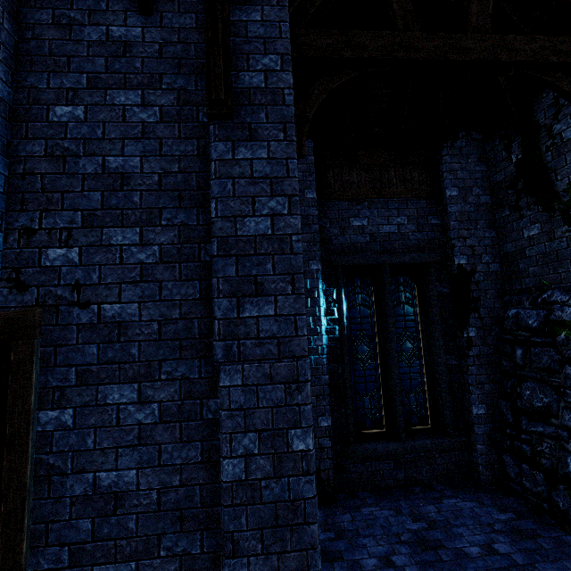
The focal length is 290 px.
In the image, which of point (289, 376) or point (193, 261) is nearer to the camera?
point (289, 376)

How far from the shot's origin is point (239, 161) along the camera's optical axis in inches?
106

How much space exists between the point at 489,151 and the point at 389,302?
410 cm

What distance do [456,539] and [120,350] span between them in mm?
5407

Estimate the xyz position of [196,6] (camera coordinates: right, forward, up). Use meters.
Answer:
(-0.99, 3.19, 3.12)

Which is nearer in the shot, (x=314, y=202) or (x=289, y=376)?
(x=289, y=376)

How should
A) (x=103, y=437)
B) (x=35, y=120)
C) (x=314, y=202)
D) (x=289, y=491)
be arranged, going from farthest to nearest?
(x=314, y=202), (x=35, y=120), (x=103, y=437), (x=289, y=491)

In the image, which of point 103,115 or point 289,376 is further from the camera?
point 103,115

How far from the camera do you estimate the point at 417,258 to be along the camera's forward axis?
19.8 feet

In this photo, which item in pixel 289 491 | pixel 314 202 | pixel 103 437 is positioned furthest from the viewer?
pixel 314 202

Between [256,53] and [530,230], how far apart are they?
225 inches

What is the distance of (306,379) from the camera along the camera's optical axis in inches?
97.7

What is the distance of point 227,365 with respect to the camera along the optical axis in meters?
2.45

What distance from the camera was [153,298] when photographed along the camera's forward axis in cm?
277

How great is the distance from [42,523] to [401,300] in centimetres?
636

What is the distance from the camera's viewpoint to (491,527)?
175 inches

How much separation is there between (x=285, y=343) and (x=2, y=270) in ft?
9.07

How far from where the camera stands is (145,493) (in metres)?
2.55

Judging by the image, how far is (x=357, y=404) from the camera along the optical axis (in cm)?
603

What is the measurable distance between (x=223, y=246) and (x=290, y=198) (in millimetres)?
773

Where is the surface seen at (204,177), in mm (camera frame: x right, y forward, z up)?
(-835, 2953, 1112)

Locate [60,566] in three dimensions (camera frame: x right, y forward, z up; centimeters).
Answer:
(-192, 244, -240)

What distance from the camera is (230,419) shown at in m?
2.40
